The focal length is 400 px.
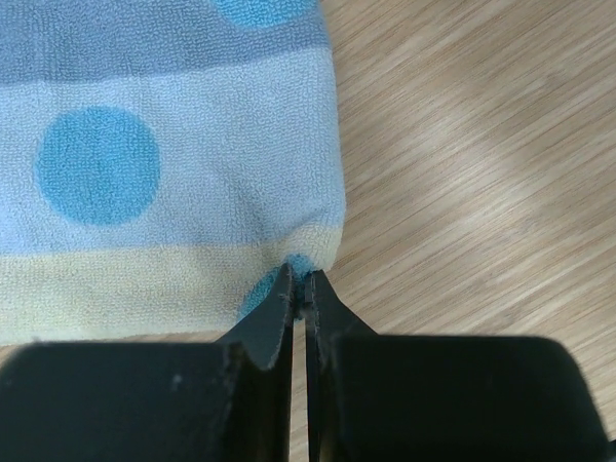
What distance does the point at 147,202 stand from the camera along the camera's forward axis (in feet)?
0.48

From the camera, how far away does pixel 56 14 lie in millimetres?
141

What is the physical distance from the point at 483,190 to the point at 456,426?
133 millimetres

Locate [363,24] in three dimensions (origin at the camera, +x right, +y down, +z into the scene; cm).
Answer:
(2.0, -7.5, 14.5)

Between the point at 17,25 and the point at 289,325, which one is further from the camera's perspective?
the point at 17,25

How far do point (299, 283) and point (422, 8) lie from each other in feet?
0.35

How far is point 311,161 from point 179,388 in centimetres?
11.5

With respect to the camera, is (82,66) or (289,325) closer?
(289,325)

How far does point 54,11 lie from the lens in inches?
5.56

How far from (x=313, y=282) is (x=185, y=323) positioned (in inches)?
2.21

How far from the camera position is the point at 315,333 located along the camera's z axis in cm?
8.9

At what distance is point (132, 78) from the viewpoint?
0.14 meters

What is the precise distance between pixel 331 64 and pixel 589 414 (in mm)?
131

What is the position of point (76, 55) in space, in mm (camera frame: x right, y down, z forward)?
(-82, -62, 142)

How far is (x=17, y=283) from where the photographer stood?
0.498 ft

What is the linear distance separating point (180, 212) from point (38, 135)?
58mm

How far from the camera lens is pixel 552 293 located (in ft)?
0.49

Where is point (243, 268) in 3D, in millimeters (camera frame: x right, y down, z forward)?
(-23, 14, 146)

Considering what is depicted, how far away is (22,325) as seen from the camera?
0.510ft

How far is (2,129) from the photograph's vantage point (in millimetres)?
145
